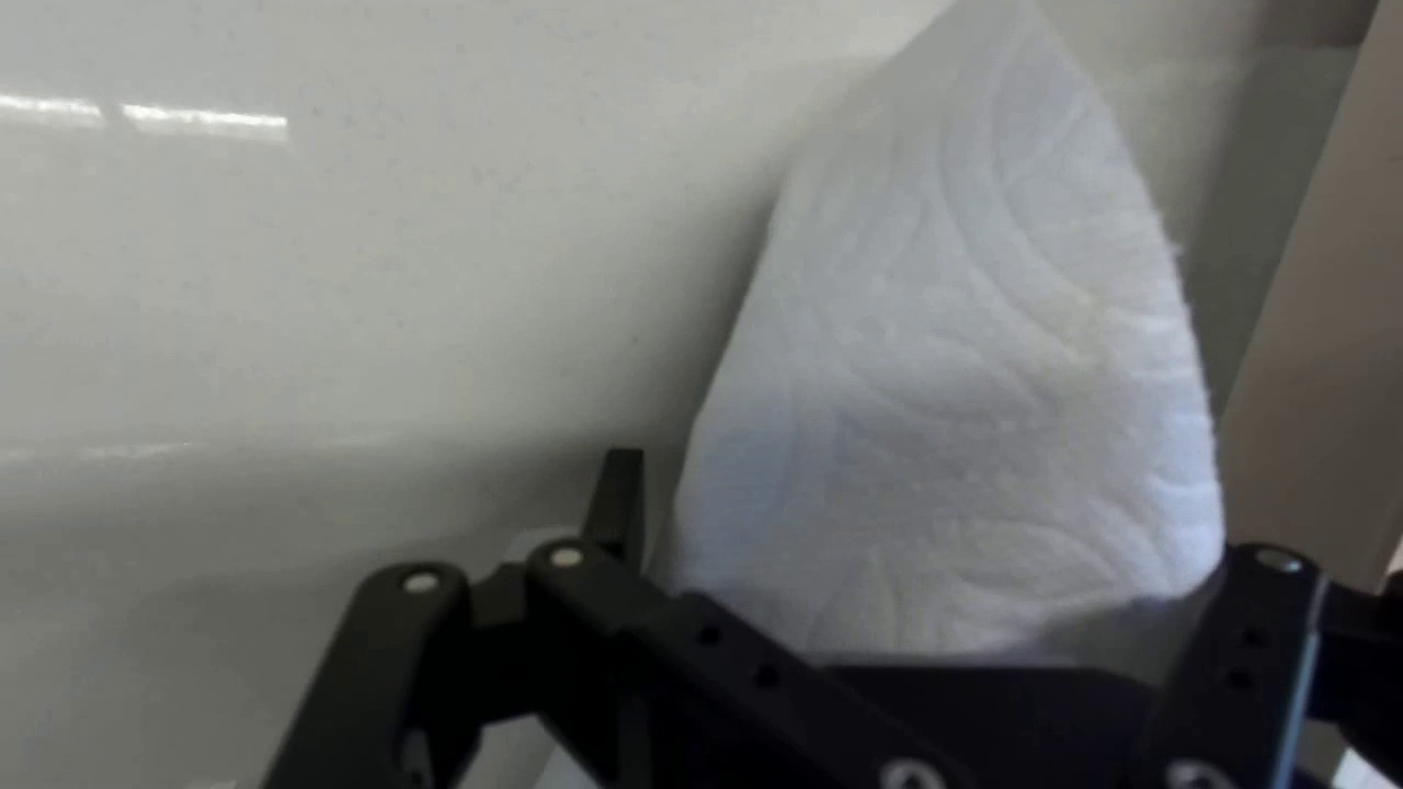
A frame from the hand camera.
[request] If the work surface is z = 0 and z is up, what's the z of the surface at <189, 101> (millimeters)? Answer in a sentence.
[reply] It's 0 mm up.
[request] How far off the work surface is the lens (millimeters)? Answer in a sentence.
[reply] The camera is at 141 mm.
